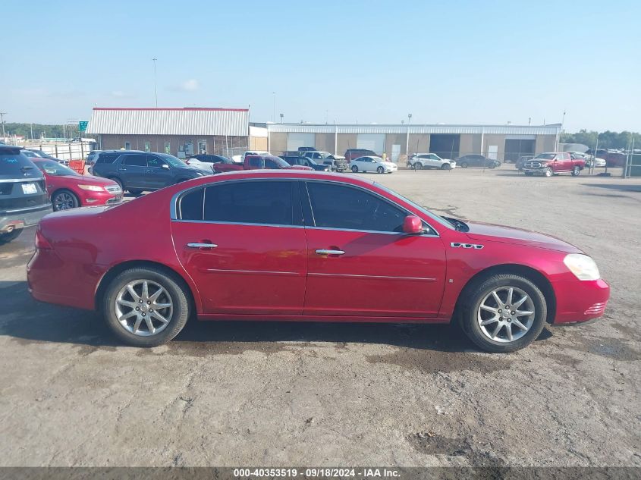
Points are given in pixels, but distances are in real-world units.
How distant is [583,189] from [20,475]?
2690 centimetres

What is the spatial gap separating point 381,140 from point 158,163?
48.1 metres

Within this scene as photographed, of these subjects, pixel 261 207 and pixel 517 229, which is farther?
pixel 517 229

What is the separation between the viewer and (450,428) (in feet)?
11.2

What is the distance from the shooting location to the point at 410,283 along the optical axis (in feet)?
14.9

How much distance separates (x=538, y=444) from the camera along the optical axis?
128 inches

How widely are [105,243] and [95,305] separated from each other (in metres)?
0.59

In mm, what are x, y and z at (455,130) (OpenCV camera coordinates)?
(16874, -13746, 63344)

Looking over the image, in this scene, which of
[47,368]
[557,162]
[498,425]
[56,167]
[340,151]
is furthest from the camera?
[340,151]

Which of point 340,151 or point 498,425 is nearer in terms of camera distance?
point 498,425

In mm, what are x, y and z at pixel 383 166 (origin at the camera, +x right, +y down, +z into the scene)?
(5233, -6115, 42125)

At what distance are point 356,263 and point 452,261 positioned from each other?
0.86 metres

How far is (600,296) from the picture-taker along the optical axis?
15.6ft

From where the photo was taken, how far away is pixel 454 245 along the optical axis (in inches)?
180

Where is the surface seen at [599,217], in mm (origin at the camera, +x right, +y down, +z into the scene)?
(8085, -659, 14680)

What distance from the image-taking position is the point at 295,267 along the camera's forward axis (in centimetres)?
450

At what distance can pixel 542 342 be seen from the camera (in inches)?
197

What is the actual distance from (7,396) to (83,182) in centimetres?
940

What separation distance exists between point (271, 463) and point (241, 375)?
1167 mm

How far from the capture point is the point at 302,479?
9.45ft

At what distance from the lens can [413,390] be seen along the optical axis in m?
3.92

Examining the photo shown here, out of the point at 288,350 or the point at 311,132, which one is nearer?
the point at 288,350

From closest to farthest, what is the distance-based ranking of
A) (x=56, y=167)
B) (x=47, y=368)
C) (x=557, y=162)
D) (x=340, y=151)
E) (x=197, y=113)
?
(x=47, y=368)
(x=56, y=167)
(x=557, y=162)
(x=197, y=113)
(x=340, y=151)
